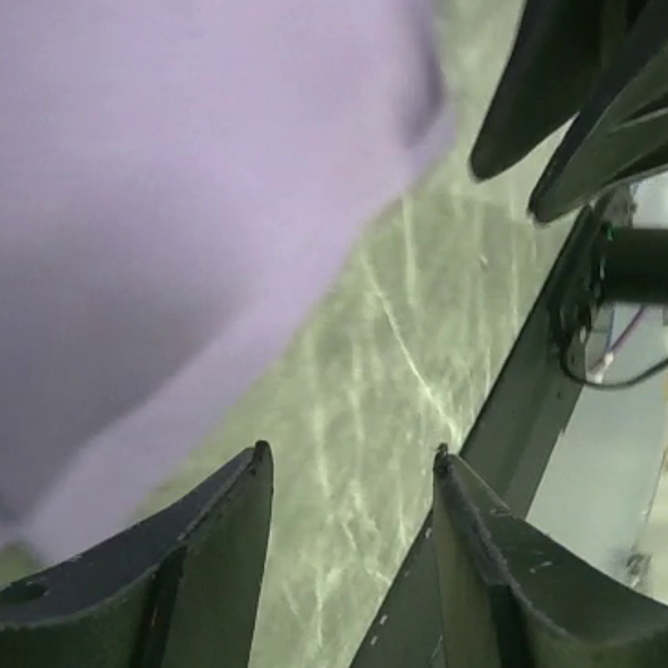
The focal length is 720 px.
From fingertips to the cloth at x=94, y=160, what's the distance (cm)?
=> 10.0
